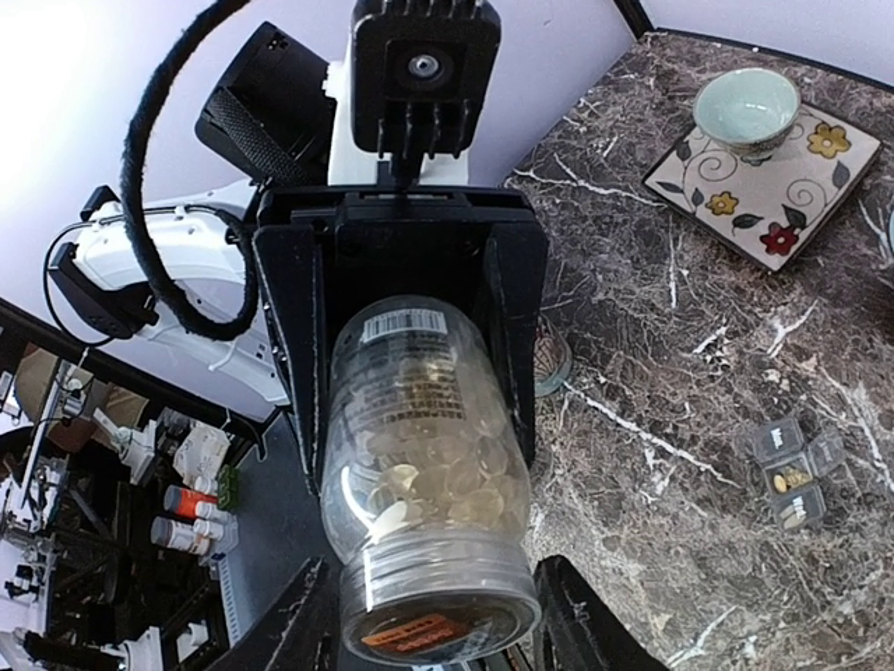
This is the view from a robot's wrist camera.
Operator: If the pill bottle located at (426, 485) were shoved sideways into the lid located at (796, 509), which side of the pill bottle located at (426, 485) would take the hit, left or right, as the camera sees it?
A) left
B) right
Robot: B
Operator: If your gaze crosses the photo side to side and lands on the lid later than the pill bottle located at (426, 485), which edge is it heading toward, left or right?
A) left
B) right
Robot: B
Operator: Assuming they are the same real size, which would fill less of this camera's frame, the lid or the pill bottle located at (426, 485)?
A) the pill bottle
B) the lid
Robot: B
